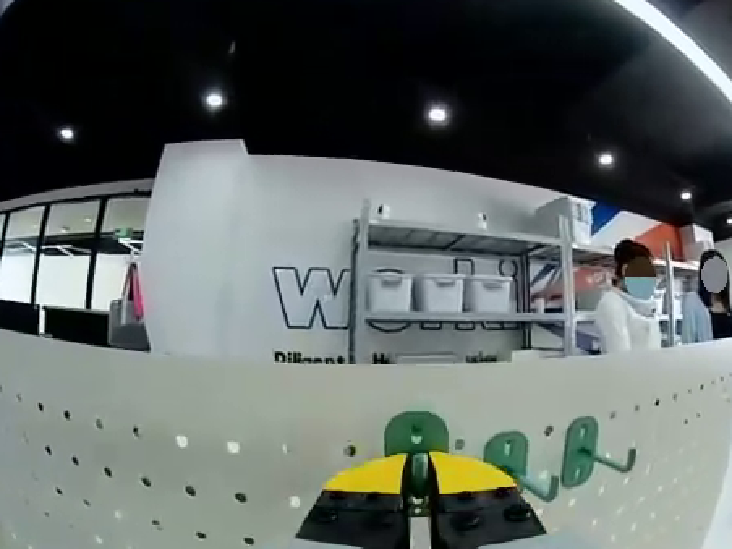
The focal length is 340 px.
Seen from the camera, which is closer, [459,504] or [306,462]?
[459,504]

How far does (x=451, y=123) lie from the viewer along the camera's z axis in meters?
2.639

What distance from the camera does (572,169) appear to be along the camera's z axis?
2910mm

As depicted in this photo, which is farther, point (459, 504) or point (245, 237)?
point (245, 237)

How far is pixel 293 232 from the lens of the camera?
8.505ft

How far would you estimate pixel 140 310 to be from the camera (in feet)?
6.644

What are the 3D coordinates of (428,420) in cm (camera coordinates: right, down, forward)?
(2.2, 5.3, 11.5)

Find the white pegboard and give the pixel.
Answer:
(130, 465)

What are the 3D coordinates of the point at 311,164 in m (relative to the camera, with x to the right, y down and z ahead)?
(-0.466, -0.912, 2.730)

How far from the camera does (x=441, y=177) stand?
113.27 inches

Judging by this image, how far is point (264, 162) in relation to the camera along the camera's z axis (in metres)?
2.674

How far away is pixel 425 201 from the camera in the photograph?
2.803m

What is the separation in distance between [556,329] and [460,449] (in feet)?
9.858

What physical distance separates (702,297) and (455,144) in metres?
2.355

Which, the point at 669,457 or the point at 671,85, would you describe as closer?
the point at 669,457

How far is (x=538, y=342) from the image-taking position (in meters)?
2.626

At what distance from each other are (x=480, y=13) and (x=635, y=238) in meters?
3.140

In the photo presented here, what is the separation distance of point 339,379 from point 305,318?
2412 millimetres
